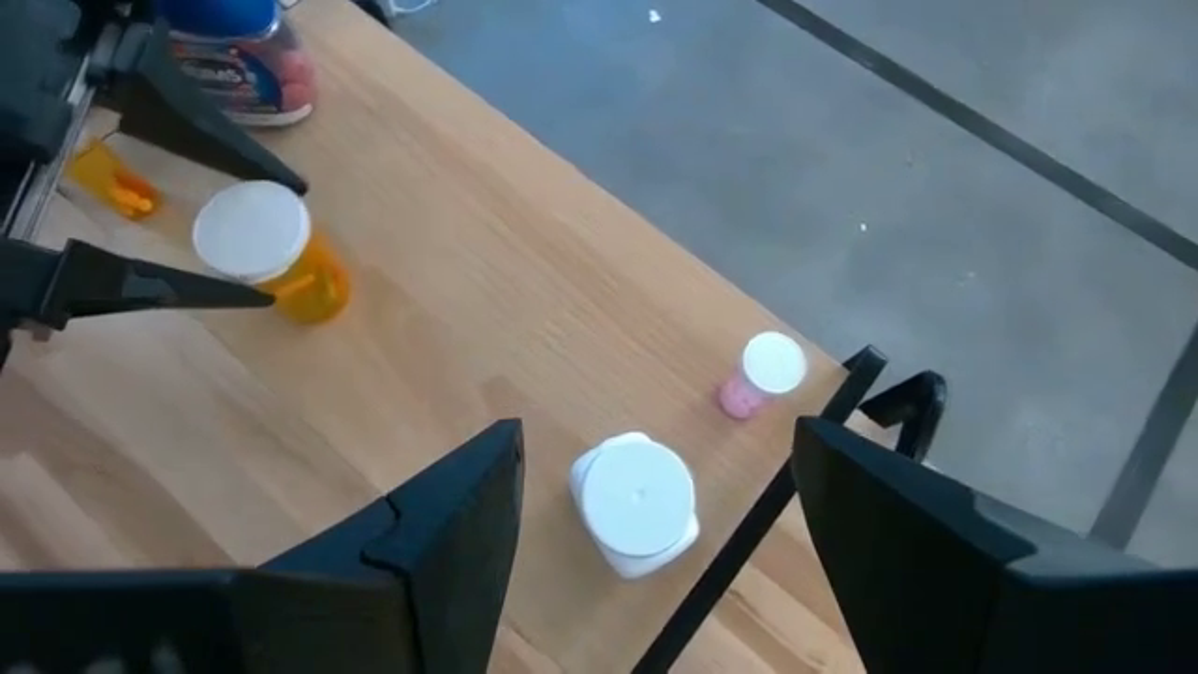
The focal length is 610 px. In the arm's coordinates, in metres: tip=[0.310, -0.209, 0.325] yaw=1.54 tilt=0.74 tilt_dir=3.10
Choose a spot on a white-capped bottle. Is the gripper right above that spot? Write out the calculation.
White-capped bottle: at (637, 497)
Where the gripper would land: (639, 507)
Gap right in the picture ~ -0.001 m
Gap up in the picture ~ 0.003 m
Picture right, in the arm's axes = (cos(yaw), sin(yaw)) = (cos(1.54), sin(1.54)) = (0.031, 1.000)
Picture up, in the arm's axes = (-sin(yaw), cos(yaw)) = (-1.000, 0.031)
Move = gap right * picture right + gap up * picture up = -0.001 * (0.031, 1.000) + 0.003 * (-1.000, 0.031) = (-0.003, -0.001) m
Target = tip + move = (0.310, -0.209) + (-0.003, -0.001) = (0.307, -0.210) m
Distance to move = sqrt((-0.003)**2 + (-0.001)**2) = 0.003 m
Lined up (within 0.02 m)? 0.003 < 0.02, so yes
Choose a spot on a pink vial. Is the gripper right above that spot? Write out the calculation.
Pink vial: at (760, 375)
Where the gripper would land: (639, 507)
Gap right in the picture ~ 0.050 m
Gap up in the picture ~ 0.055 m
Picture right, in the arm's axes = (cos(yaw), sin(yaw)) = (cos(1.54), sin(1.54)) = (0.031, 1.000)
Picture up, in the arm's axes = (-sin(yaw), cos(yaw)) = (-1.000, 0.031)
Move = gap right * picture right + gap up * picture up = 0.050 * (0.031, 1.000) + 0.055 * (-1.000, 0.031) = (-0.053, 0.052) m
Target = tip + move = (0.310, -0.209) + (-0.053, 0.052) = (0.257, -0.157) m
Distance to move = sqrt((-0.053)**2 + 0.052**2) = 0.074 m
Lined up (within 0.02 m)? 0.074 >= 0.02, so no
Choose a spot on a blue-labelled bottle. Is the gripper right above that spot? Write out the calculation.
Blue-labelled bottle: at (236, 68)
Where the gripper would land: (639, 507)
Gap right in the picture ~ -0.198 m
Gap up in the picture ~ 0.214 m
Picture right, in the arm's axes = (cos(yaw), sin(yaw)) = (cos(1.54), sin(1.54)) = (0.031, 1.000)
Picture up, in the arm's axes = (-sin(yaw), cos(yaw)) = (-1.000, 0.031)
Move = gap right * picture right + gap up * picture up = -0.198 * (0.031, 1.000) + 0.214 * (-1.000, 0.031) = (-0.220, -0.191) m
Target = tip + move = (0.310, -0.209) + (-0.220, -0.191) = (0.090, -0.400) m
Distance to move = sqrt((-0.220)**2 + (-0.191)**2) = 0.291 m
Lined up (within 0.02 m)? 0.291 >= 0.02, so no
